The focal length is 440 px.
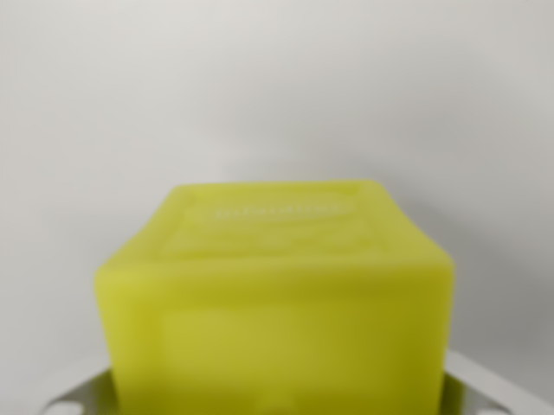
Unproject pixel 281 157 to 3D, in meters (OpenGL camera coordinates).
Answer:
(-0.001, 0.020, -0.169)

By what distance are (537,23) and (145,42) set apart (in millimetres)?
139

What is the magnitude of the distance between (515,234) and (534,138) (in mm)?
39

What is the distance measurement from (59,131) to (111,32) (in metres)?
0.042

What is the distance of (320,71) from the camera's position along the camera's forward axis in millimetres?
160

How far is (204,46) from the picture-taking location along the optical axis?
15.7 centimetres

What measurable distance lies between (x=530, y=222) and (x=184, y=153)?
140 mm

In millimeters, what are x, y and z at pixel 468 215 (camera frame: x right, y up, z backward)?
(74, -3, -176)

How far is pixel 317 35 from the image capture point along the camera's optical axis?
6.17 inches

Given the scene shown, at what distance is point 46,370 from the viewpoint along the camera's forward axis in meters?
0.194

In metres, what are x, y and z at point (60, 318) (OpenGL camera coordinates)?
(-0.095, -0.047, -0.187)

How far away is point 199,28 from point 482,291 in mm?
153

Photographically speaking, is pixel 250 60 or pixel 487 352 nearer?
pixel 250 60

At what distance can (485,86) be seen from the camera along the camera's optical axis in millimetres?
162

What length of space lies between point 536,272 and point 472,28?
0.102 m

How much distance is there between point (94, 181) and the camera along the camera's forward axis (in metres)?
0.171

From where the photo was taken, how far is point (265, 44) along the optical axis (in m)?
0.157

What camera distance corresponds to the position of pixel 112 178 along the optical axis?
0.560 feet

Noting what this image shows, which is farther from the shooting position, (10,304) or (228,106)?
(10,304)

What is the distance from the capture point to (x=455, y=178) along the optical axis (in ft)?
0.563
